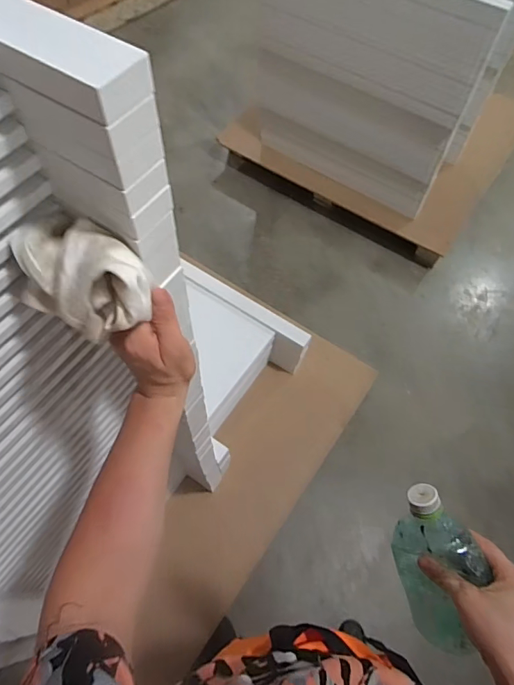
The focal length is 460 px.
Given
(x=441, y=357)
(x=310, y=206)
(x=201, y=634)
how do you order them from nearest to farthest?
1. (x=201, y=634)
2. (x=441, y=357)
3. (x=310, y=206)

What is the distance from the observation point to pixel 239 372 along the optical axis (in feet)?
4.671

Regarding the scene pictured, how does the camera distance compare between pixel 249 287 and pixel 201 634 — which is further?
pixel 249 287

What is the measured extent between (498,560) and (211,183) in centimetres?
201.1

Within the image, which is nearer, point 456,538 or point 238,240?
point 456,538

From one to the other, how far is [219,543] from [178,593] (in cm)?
14.4

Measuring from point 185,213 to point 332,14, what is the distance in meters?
0.871

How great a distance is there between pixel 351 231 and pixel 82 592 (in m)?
1.847

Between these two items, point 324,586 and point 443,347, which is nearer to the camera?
point 324,586

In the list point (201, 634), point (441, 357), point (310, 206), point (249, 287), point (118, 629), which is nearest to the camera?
point (118, 629)

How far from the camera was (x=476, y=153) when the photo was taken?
174.4cm

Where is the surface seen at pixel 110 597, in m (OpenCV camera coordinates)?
(-0.123, 0.214, 0.384)

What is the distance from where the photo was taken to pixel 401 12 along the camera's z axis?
1412 mm

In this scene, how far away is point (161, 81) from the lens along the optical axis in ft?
7.498

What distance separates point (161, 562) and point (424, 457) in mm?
879

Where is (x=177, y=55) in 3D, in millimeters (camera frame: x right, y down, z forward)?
(-406, -1461, 2339)

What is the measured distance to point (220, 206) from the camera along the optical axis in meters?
1.960

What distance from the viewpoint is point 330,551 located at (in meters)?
1.363

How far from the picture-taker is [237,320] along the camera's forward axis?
1.360 meters

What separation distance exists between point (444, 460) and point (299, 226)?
3.700 feet

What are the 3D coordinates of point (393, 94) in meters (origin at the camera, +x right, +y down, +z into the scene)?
(0.477, -0.865, 1.602)

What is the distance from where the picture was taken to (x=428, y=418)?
1.509 meters

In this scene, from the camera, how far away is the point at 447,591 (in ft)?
1.553
